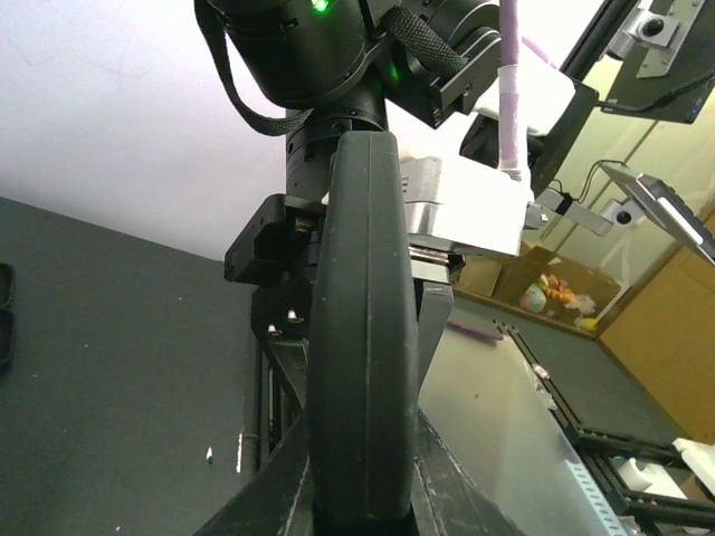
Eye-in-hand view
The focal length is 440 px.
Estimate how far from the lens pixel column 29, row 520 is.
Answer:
Estimated at 31.1 centimeters.
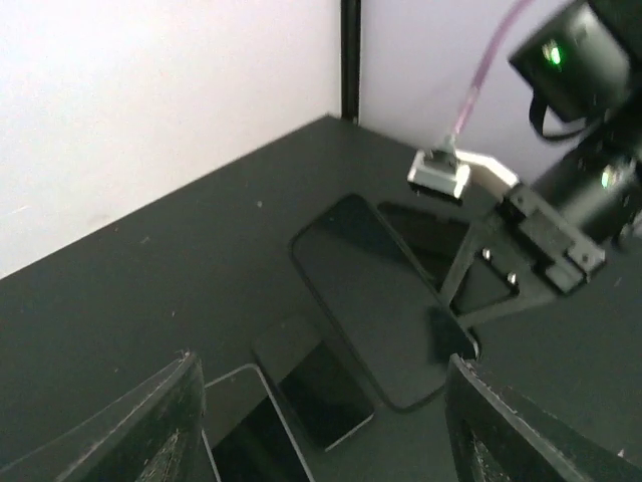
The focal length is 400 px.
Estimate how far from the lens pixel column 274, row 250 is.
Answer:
Estimated at 55.1 centimeters.
